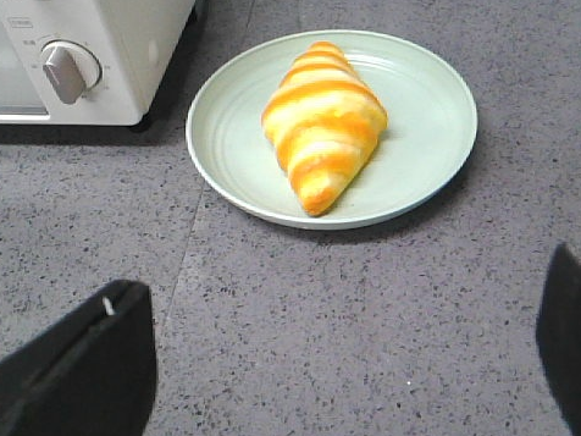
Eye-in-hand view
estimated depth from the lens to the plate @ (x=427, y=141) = 16.4 inches
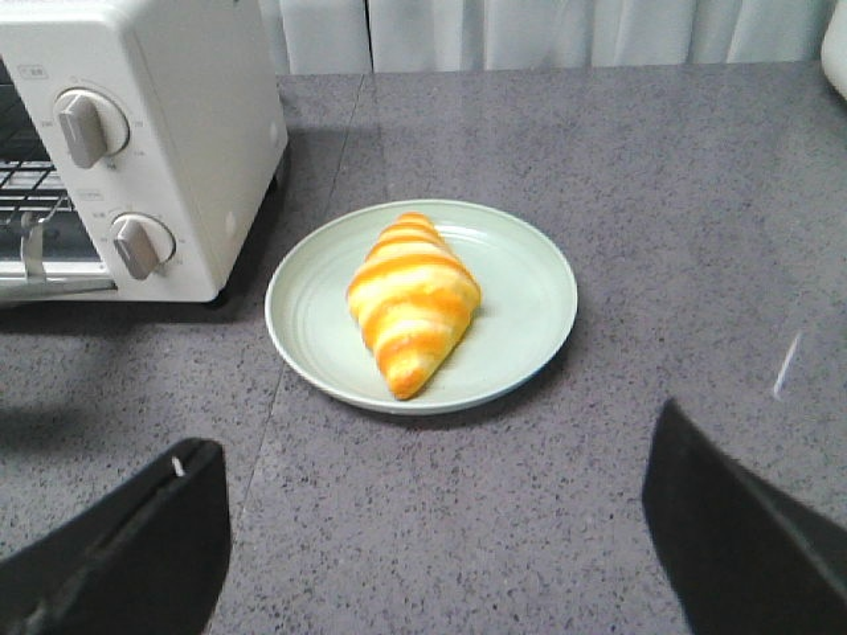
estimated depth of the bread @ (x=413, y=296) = 15.1 inches
